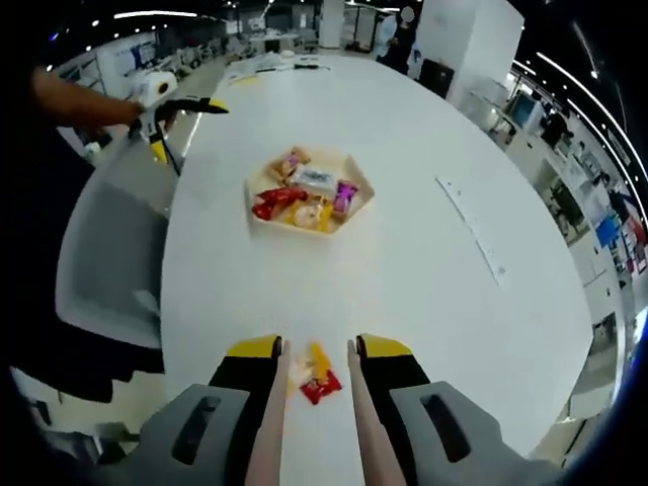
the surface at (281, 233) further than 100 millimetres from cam yes
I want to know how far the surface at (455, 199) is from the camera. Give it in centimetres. ~40.7 centimetres
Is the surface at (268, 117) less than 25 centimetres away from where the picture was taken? no
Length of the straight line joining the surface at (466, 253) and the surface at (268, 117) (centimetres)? ~60.4 centimetres
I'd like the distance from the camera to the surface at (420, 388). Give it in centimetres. ~5.7 centimetres
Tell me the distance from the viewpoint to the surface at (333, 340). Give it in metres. ~0.254 metres
